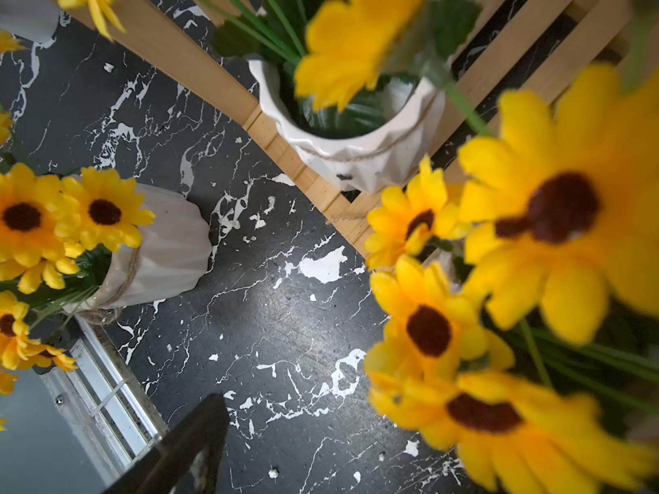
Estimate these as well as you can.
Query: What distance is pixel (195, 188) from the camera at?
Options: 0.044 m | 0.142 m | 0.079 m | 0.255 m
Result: 0.255 m
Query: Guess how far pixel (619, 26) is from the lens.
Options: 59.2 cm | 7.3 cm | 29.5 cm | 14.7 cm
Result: 14.7 cm
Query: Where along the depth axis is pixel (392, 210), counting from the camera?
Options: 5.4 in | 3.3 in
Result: 3.3 in
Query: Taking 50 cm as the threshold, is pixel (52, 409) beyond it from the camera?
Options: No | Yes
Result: No
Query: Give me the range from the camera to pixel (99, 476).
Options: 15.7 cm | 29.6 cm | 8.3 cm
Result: 29.6 cm
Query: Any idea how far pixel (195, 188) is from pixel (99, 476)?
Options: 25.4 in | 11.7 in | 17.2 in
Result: 11.7 in
